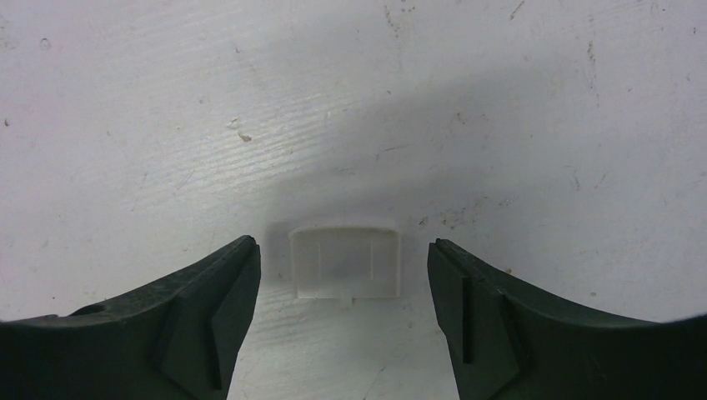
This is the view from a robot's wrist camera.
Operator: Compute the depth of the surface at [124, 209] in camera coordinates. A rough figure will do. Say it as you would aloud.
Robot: sixteen centimetres
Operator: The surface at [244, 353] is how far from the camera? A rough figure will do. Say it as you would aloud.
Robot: seventeen centimetres
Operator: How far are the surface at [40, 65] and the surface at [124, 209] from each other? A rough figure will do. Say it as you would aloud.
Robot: seven centimetres
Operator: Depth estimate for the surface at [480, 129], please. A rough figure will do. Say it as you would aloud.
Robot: sixteen centimetres
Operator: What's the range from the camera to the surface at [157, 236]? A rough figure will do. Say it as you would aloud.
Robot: sixteen centimetres
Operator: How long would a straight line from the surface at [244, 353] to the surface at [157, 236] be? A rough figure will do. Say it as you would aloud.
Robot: seven centimetres
